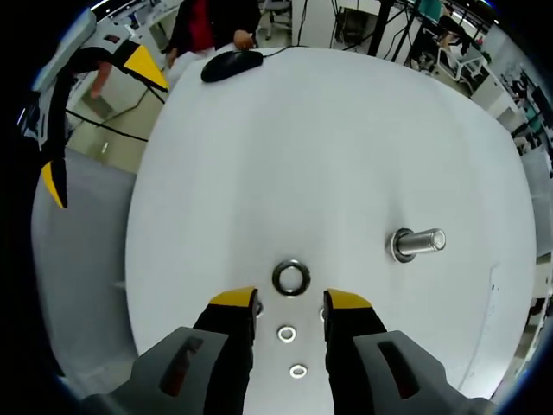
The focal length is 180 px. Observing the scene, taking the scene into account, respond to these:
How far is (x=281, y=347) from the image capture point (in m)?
0.143

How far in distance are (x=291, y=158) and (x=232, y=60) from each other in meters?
0.208

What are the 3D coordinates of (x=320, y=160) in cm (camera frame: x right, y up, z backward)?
(4.1, 5.5, -18.8)

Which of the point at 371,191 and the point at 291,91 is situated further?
the point at 291,91

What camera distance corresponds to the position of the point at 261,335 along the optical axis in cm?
14.7

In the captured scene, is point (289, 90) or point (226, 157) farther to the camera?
point (289, 90)

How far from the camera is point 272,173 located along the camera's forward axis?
186mm

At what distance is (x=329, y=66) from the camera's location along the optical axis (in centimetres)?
23.3

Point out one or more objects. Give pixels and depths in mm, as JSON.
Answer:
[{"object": "bolt", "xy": [415, 243], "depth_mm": 119}, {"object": "table", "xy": [260, 156], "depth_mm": 192}, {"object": "large washer", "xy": [291, 277], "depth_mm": 161}]

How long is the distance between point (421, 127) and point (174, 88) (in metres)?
0.425

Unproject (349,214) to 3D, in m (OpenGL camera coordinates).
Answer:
(0.066, -0.003, -0.172)

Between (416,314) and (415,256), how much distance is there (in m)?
0.074

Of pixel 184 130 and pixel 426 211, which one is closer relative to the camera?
pixel 426 211

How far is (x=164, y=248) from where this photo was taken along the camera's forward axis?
0.172 meters

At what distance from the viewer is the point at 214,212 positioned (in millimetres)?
179

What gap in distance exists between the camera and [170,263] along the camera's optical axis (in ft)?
0.550

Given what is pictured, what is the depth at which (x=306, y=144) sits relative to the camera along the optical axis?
193 mm

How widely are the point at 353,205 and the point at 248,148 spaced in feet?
0.423
